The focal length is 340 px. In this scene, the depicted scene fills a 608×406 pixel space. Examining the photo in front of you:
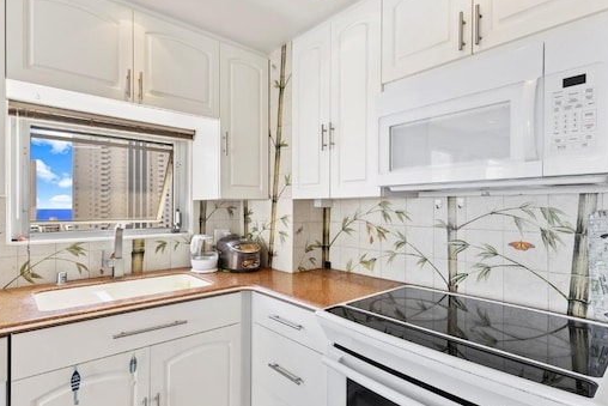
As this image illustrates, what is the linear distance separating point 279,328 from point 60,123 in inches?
61.2

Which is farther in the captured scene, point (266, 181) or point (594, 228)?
point (266, 181)

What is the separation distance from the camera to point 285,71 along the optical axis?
82.6 inches

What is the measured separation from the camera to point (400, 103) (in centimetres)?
142

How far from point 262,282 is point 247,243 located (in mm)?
351

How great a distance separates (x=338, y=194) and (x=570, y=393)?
44.9 inches

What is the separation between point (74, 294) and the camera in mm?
1620

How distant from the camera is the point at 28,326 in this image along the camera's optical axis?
1102 millimetres

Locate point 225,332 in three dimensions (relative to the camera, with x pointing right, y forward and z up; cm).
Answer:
(-39, 164, -63)

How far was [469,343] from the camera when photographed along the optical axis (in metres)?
1.04

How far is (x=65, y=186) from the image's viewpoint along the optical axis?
183 centimetres

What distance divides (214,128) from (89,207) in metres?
0.85

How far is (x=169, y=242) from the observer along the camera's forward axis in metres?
2.06

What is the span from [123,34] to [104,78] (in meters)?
0.25

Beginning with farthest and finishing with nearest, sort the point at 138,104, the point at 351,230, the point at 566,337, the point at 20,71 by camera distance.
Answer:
the point at 351,230
the point at 138,104
the point at 20,71
the point at 566,337

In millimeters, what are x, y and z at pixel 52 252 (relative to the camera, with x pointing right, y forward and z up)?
(-1276, 1657, -249)

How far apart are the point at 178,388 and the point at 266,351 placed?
0.42 metres

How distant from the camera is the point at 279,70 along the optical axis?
2.14 metres

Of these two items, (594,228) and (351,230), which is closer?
(594,228)

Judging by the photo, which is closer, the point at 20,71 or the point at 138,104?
the point at 20,71

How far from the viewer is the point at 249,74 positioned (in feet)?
6.91

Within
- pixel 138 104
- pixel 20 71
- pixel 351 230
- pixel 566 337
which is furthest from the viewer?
pixel 351 230

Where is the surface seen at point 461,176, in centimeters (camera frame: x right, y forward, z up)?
(55, 122, 9)
